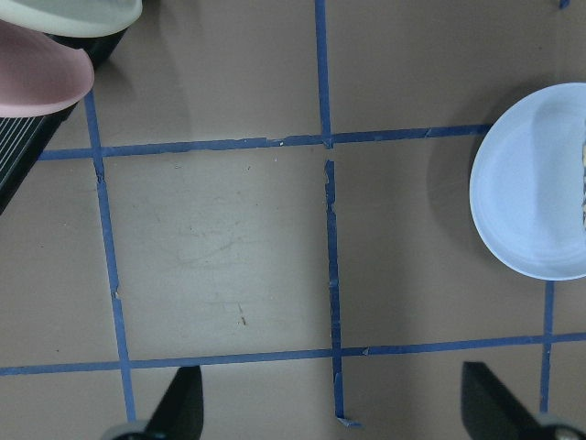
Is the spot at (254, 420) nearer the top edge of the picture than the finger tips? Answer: No.
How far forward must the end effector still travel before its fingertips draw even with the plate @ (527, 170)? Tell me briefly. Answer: Approximately 0.301 metres.
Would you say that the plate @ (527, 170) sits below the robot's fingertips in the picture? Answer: No.
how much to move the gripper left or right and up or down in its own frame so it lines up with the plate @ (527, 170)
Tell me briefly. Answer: Move the gripper 0.231 metres right and 0.079 metres up.
